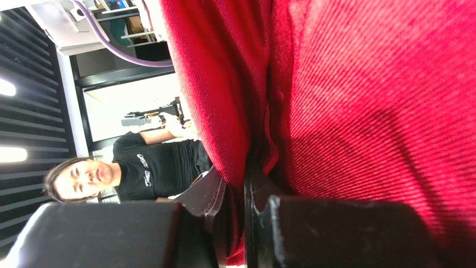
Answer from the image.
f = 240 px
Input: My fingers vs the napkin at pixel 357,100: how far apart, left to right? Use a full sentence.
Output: With respect to the gripper tips, the lateral displacement of the napkin at pixel 357,100 is 40 mm to the right.
